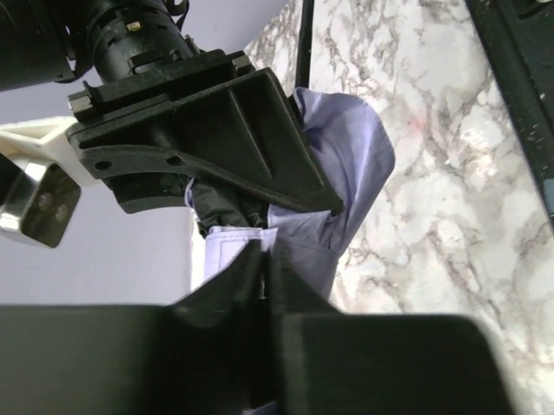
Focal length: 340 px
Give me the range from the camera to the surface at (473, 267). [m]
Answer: 0.369
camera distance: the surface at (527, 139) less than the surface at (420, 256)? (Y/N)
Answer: Y
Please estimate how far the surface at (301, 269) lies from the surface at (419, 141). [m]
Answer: 0.356
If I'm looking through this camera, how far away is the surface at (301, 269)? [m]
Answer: 0.155
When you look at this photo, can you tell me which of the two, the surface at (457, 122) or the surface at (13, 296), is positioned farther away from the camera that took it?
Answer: surface at (13, 296)
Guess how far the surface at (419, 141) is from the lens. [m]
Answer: 0.442
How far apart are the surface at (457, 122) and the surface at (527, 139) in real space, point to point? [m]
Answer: 0.079
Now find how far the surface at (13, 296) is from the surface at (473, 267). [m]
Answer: 0.735
